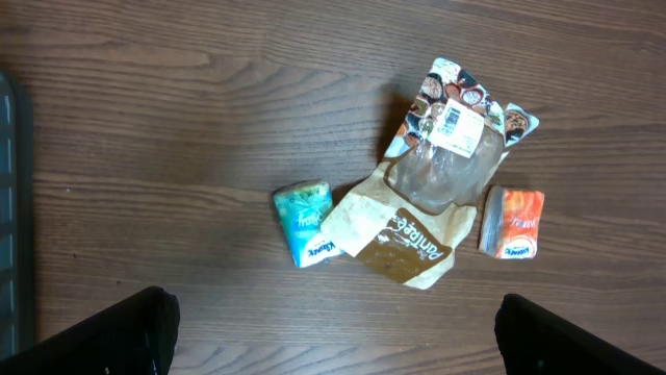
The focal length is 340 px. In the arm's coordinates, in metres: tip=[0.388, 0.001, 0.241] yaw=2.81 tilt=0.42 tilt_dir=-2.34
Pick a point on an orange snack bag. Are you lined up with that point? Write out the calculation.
Orange snack bag: pixel (512, 215)
Spot straight below the gripper: (288, 208)
Gap right in the image ≈ 0.230 m
Gap up in the image ≈ -0.011 m
Image right, in the arm's axes = (cos(yaw), sin(yaw)) = (cos(2.81), sin(2.81)) = (-0.946, 0.326)
Image up, in the arm's axes = (-sin(yaw), cos(yaw)) = (-0.326, -0.946)
Move = gap right × image right + gap up × image up = 0.230 × (-0.946, 0.326) + (-0.011) × (-0.326, -0.946) = (-0.214, 0.085) m
Goal = tip + move = (0.388, 0.001) + (-0.214, 0.085) = (0.174, 0.086) m
Distance to move = √((-0.214)² + 0.085²) = 0.230 m
Lined up (within 0.02 m)? 0.230 ≥ 0.02, so no
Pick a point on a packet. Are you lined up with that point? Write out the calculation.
Packet: pixel (304, 201)
Spot straight below the gripper: (288, 208)
Gap right in the image ≈ 0.014 m
Gap up in the image ≈ 0.006 m
Image right, in the arm's axes = (cos(yaw), sin(yaw)) = (cos(2.81), sin(2.81)) = (-0.946, 0.326)
Image up, in the arm's axes = (-sin(yaw), cos(yaw)) = (-0.326, -0.946)
Move = gap right × image right + gap up × image up = 0.014 × (-0.946, 0.326) + 0.006 × (-0.326, -0.946) = (-0.015, -0.001) m
Goal = tip + move = (0.388, 0.001) + (-0.015, -0.001) = (0.373, 0.000) m
Distance to move = √((-0.015)² + (-0.001)²) = 0.015 m
Lined up (within 0.02 m)? 0.015 < 0.02, so yes
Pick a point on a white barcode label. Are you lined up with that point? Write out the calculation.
White barcode label: pixel (459, 125)
Spot straight below the gripper: (288, 208)
Gap right in the image ≈ 0.144 m
Gap up in the image ≈ 0.075 m
Image right, in the arm's axes = (cos(yaw), sin(yaw)) = (cos(2.81), sin(2.81)) = (-0.946, 0.326)
Image up, in the arm's axes = (-sin(yaw), cos(yaw)) = (-0.326, -0.946)
Move = gap right × image right + gap up × image up = 0.144 × (-0.946, 0.326) + 0.075 × (-0.326, -0.946) = (-0.161, -0.024) m
Goal = tip + move = (0.388, 0.001) + (-0.161, -0.024) = (0.227, -0.023) m
Distance to move = √((-0.161)² + (-0.024)²) = 0.163 m
Lined up (within 0.02 m)? 0.163 ≥ 0.02, so no
